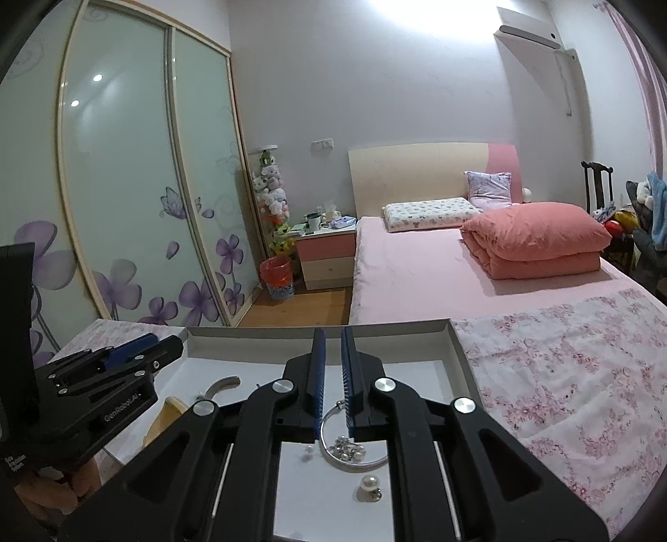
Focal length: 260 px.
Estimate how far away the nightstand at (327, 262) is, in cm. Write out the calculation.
True span ≈ 46.1 cm
Opposite edges: (324, 227), (330, 287)
Span in pixels = sqrt((330 - 324)^2 + (287 - 227)^2) = 60 px
Distance from the camera = focal length * true span / span in pixels = 260 * 46.1 / 60 = 199.8 cm
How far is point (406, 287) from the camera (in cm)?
99.1
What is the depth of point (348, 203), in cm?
205.8
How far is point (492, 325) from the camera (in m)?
0.261
